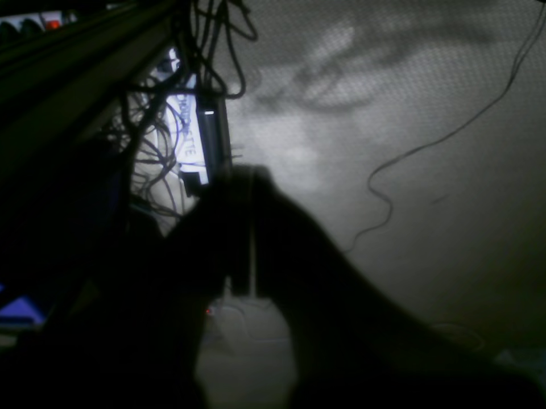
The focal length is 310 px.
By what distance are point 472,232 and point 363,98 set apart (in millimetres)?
407

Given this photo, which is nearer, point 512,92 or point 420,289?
point 512,92

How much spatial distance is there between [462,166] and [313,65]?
350 millimetres

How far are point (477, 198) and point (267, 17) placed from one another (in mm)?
539

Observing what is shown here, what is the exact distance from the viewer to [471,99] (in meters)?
0.554

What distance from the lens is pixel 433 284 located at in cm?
81.5

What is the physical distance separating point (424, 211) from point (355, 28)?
39.4 centimetres

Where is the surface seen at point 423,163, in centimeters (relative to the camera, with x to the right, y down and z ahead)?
(28.5, -7.8, 62.1)

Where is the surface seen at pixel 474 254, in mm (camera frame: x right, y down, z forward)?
(459, 114, 755)

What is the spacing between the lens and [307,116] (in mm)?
566

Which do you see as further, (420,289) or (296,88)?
(420,289)

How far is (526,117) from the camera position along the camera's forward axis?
0.573 m

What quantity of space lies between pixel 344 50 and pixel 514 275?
687mm

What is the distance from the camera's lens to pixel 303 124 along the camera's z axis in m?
0.575

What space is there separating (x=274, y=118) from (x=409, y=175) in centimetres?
29.0

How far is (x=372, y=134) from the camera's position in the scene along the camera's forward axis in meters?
0.588

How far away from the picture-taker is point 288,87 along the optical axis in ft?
1.764

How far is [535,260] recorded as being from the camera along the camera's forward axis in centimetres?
76.7

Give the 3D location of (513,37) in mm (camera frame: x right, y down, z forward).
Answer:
(365, -254, 501)

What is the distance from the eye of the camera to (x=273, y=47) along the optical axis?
50.1cm
